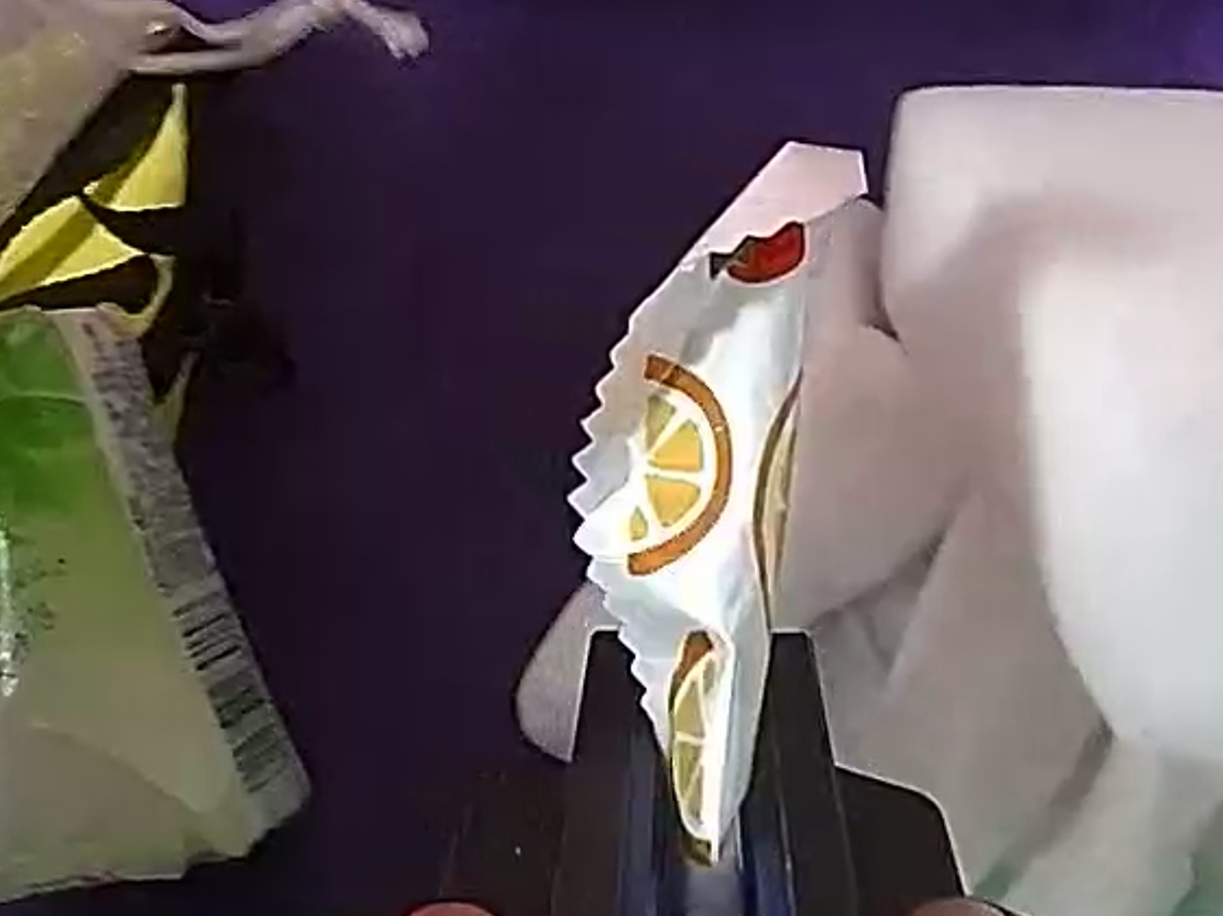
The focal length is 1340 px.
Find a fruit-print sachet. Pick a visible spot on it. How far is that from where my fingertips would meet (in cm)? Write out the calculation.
Where the fingertips would meet: at (700, 701), depth ≈ 12.9 cm
Fruit-print sachet: at (695, 442), depth ≈ 10.3 cm
Ahead = object depth − fingertip depth = 10.3 − 12.9 = -2.6 cm
Right of the fingertips ≈ -0.1 cm
Down from the fingertips ≈ -2.8 cm
Total distance = √(ahead² + right² + down²) = √((-2.6)² + (-0.1)² + (-2.8)²) = 3.8 cm
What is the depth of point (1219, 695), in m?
0.11
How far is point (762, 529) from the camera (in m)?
0.10
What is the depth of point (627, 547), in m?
0.10
